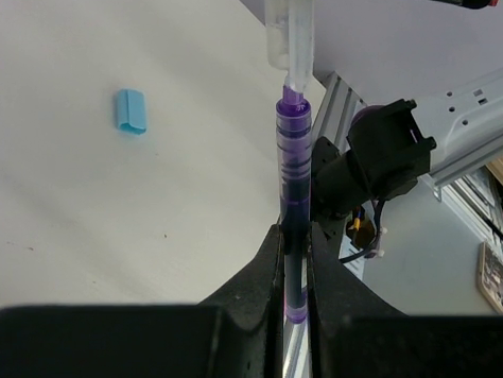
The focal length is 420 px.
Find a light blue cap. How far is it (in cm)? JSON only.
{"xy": [131, 110], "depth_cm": 35.6}
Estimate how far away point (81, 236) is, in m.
0.290
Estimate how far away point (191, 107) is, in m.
0.435
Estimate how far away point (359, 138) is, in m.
0.435
